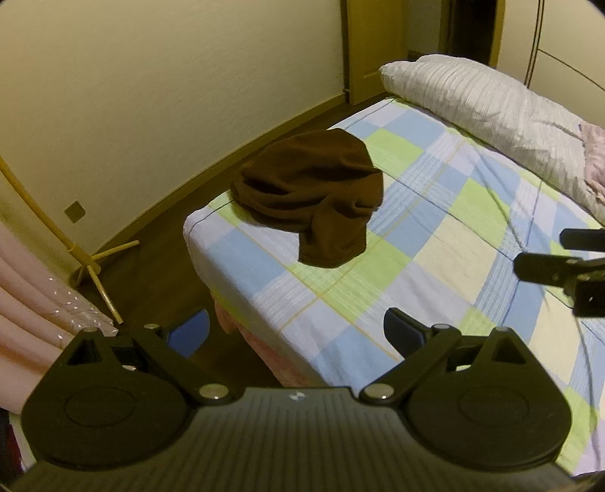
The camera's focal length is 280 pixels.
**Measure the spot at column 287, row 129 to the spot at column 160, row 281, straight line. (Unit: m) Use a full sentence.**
The Euclidean distance from the spot at column 287, row 129 to the spot at column 160, row 281 measures 1.09 metres.

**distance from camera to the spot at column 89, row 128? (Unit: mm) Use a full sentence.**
The spot at column 89, row 128 has a depth from the camera of 820 millimetres.

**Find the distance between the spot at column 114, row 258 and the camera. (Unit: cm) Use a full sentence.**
The distance from the camera to the spot at column 114, row 258 is 117 centimetres.

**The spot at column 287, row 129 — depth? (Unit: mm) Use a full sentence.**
Along the camera's viewing axis, the spot at column 287, row 129 is 1577 millimetres out.

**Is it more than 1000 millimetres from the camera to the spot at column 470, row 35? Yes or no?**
Yes.

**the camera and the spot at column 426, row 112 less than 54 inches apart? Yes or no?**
Yes.

